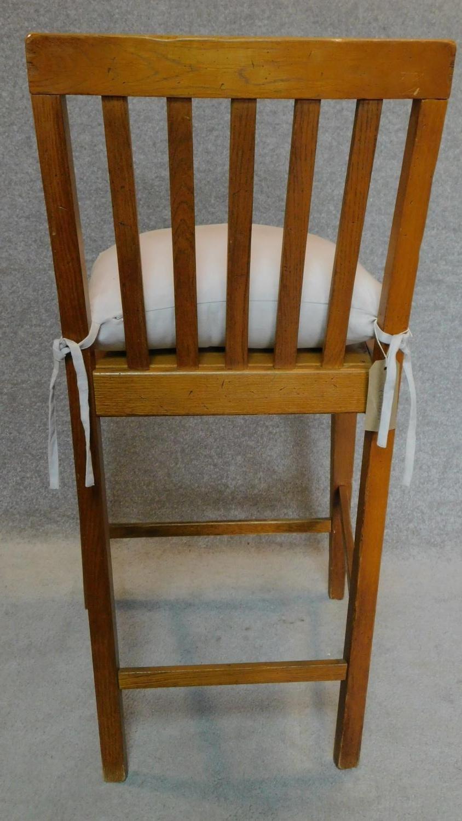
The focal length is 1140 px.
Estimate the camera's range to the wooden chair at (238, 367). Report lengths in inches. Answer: 58.1
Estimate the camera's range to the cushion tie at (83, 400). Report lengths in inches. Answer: 57.5
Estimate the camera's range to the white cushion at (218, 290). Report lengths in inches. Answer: 57.1
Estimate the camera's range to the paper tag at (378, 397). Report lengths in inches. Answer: 58.9
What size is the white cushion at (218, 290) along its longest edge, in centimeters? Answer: 37.4
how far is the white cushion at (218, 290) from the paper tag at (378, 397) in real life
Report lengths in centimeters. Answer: 25.4
